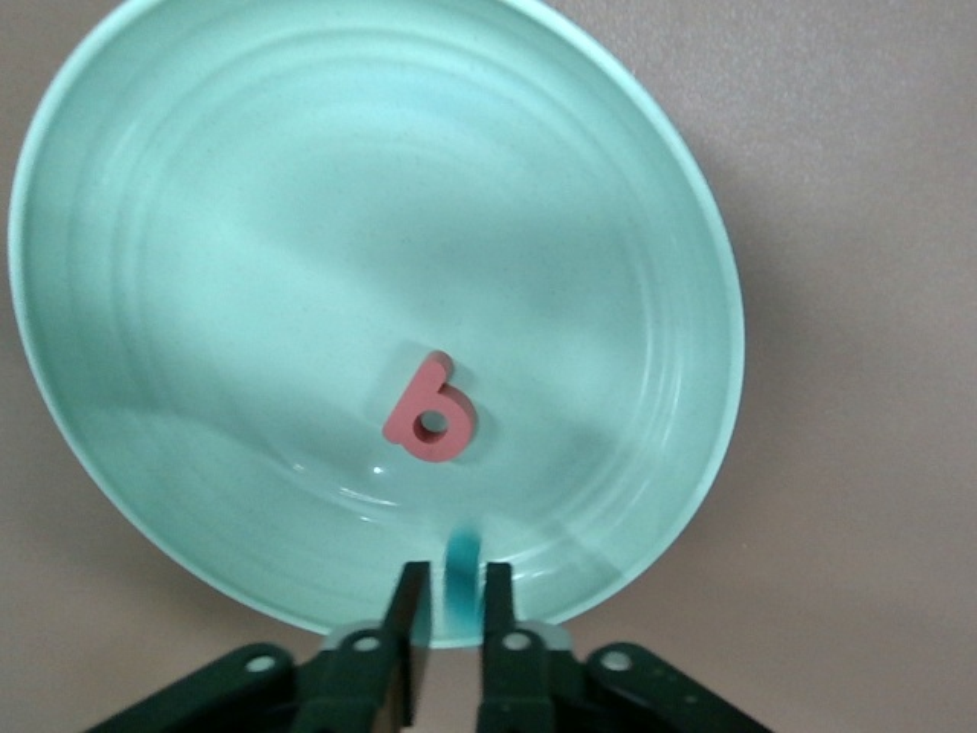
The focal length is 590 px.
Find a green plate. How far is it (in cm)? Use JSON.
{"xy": [185, 231], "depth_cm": 17.1}
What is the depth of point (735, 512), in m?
0.19
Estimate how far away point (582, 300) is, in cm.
16.7
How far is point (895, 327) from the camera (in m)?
0.16
